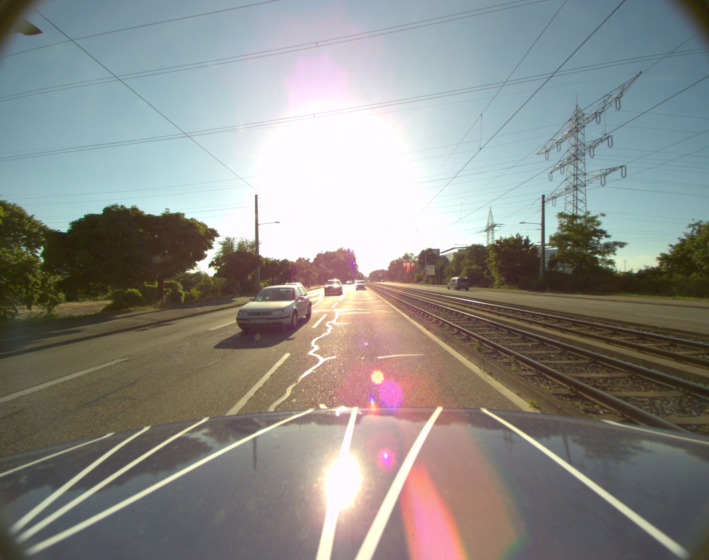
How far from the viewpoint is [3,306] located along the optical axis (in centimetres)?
2564

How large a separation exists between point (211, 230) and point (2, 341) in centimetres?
1009

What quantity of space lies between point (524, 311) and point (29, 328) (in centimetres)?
1999

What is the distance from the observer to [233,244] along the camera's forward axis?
30.3 metres

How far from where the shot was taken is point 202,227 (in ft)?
48.5

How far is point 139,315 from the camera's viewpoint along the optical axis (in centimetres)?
1205

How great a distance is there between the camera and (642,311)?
12279mm

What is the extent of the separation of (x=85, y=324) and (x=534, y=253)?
43069mm

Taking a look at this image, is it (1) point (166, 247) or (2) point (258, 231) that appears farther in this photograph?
(2) point (258, 231)

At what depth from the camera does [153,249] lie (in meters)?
13.1

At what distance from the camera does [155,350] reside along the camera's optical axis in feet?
21.0

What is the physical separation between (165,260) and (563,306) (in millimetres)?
23077

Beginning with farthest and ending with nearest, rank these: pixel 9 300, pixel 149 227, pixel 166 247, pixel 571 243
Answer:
pixel 571 243, pixel 9 300, pixel 166 247, pixel 149 227

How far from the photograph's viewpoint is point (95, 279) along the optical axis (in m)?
12.4

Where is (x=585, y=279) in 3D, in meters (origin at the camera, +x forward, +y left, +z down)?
(24.46, -22.57, -0.28)

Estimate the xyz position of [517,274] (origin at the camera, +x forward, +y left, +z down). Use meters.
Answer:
(35.58, -23.04, -1.20)

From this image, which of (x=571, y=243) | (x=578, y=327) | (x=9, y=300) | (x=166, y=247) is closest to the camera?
(x=578, y=327)

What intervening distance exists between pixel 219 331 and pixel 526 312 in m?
13.6

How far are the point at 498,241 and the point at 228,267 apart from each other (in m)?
35.4

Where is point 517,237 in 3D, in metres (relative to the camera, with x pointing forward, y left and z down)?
(35.25, -22.83, -6.40)

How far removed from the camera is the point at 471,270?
1912 inches

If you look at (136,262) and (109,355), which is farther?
(136,262)

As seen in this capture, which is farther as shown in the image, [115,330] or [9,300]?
[9,300]
